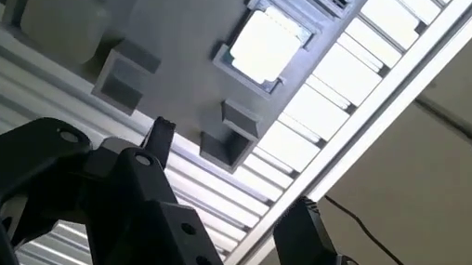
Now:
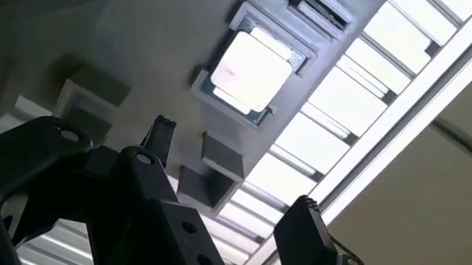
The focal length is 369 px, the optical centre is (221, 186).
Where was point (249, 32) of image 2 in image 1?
[264, 11]
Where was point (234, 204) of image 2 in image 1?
[246, 168]
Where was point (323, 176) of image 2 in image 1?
[326, 142]
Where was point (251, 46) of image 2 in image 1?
[265, 22]
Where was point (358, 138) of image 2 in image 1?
[356, 108]
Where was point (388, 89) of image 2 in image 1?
[383, 64]
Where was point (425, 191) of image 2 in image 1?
[422, 183]
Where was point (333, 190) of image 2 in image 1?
[334, 156]
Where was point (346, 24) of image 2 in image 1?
[346, 3]
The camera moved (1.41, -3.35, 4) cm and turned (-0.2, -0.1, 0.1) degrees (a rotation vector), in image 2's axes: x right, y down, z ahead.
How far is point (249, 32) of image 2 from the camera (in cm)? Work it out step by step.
Match in image 1: (264, 11)
Lens distortion: small
With the camera's turn undone = (264, 11) rotated by (0.2, 0.1, -0.1) degrees = (264, 9)
Shift in y = 9 − 32 = -23 px
Pixels from centre = 9 − 186 = -177 px
Depth = (focal length × move down − pixels from centre × move ahead) ÷ shift = (369 × (-3.35) − (-177) × 4) ÷ (-23) = (-1236.15 − (-708)) ÷ (-23) = -528.15 ÷ (-23) = 23.0 cm
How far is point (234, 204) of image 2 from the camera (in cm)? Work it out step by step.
Match in image 1: (246, 168)
Lens distortion: small
With the camera's turn undone = (246, 168) rotated by (0.2, 0.1, -0.1) degrees = (247, 167)
Shift in y = 167 − 204 = -37 px
Pixels from centre = 167 − 186 = -19 px
Depth = (focal length × move down − pixels from centre × move ahead) ÷ shift = (369 × (-3.35) − (-19) × 4) ÷ (-37) = (-1236.15 − (-76)) ÷ (-37) = -1160.15 ÷ (-37) = 31.4 cm
